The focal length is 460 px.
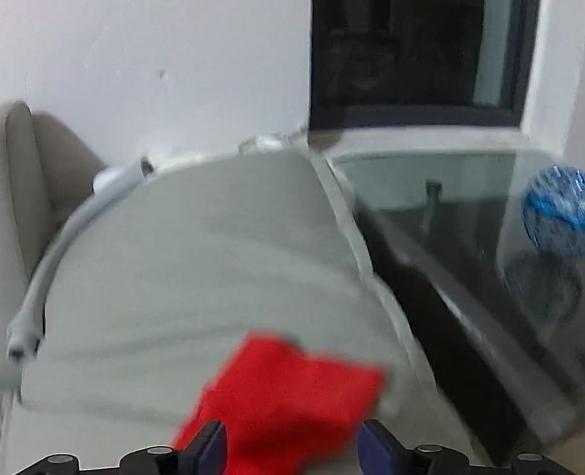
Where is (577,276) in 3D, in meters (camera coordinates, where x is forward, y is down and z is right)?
(0.463, 0.033, 0.335)

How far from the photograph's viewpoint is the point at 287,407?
228 millimetres

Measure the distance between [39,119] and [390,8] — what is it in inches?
22.36

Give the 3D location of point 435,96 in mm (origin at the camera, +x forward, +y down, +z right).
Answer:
(813, -276, 267)

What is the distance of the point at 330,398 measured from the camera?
0.767ft

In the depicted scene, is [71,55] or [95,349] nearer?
[95,349]

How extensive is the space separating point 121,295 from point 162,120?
287 mm

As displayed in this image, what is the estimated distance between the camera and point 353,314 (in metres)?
0.301

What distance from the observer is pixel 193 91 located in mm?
542

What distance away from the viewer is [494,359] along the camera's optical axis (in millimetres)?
360

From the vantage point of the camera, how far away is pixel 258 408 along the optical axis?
0.227 m

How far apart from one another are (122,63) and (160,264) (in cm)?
29.9

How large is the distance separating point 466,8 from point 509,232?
0.486m

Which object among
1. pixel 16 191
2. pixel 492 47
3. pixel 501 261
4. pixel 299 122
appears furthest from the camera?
pixel 492 47

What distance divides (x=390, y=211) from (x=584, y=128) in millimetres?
545

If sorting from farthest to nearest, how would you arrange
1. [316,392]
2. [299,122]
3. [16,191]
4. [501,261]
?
[299,122] > [501,261] > [16,191] > [316,392]

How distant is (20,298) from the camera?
39.3 centimetres

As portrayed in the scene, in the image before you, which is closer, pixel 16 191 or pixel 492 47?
pixel 16 191

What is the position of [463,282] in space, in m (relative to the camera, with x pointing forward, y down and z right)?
(0.445, 0.042, 0.175)

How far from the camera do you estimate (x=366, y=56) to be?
72.3 centimetres

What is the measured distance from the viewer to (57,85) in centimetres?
47.9

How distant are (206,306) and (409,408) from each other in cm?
14.6

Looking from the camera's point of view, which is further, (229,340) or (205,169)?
(205,169)
